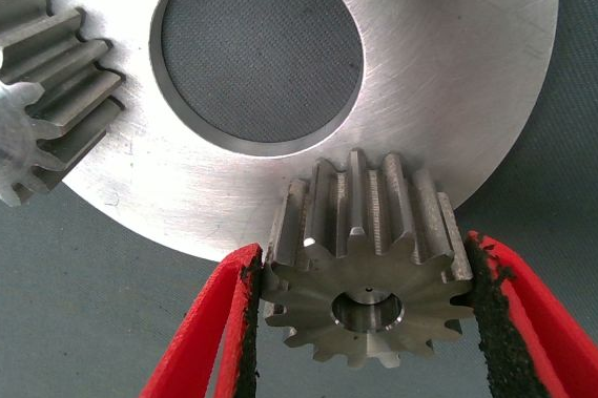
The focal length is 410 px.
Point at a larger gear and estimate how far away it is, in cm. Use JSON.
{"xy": [366, 260], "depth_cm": 8.1}
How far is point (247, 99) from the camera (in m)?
0.106
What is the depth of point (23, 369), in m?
0.172
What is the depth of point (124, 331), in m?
0.158
